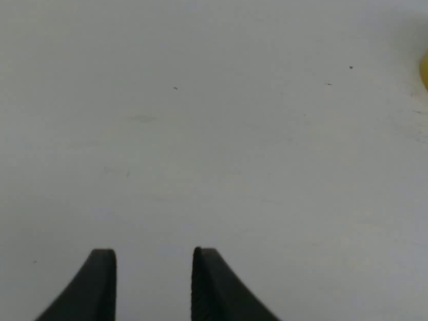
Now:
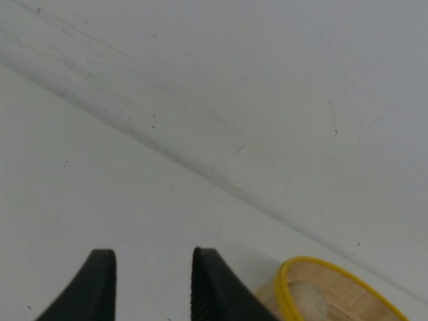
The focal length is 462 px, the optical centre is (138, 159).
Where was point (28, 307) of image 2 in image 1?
[178, 89]
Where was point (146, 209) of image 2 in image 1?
out of view
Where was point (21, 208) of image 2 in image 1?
[144, 6]
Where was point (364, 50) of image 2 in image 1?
out of view
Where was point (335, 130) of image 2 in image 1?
out of view
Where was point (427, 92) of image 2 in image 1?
out of view
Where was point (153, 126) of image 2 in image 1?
out of view
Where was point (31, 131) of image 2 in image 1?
out of view
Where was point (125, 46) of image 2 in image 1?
out of view
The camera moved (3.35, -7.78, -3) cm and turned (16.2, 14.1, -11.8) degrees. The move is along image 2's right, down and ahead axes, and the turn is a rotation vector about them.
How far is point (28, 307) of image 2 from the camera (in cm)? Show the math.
In image 1: (178, 89)
Lens distortion: small
Corrected for the turn = (178, 89) rotated by (-16.2, -14.1, 11.8) degrees = (64, 218)
Shift in y = 218 - 307 = -89 px
Pixels from centre = 218 - 159 = 59 px
Depth = (focal length × move down - pixels from centre × move ahead) / shift = (462 × (-7.78) - 59 × (-3)) / (-89) = (-3594.36 - (-177)) / (-89) = -3417.36 / (-89) = 38.4 cm
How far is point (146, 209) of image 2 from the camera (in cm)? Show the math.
In image 1: out of view, so can't triangulate
Depth ≈ 60.6 cm
